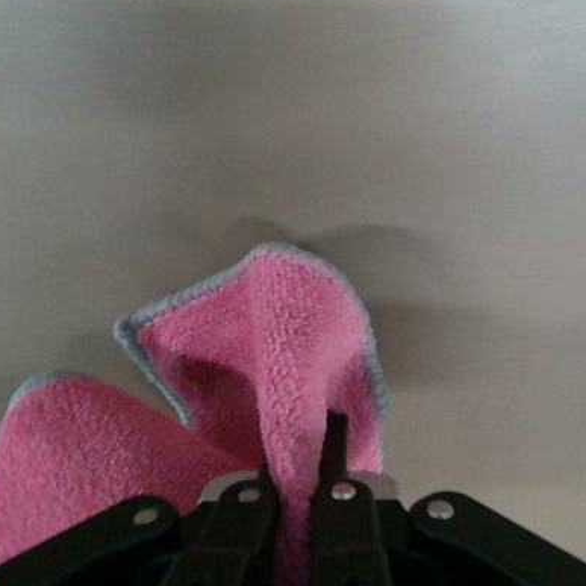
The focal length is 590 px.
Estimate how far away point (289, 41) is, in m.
0.160
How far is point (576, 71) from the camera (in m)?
0.160
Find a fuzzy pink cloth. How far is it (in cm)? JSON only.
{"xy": [264, 347], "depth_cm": 14.2}
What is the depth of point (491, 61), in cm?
16.0
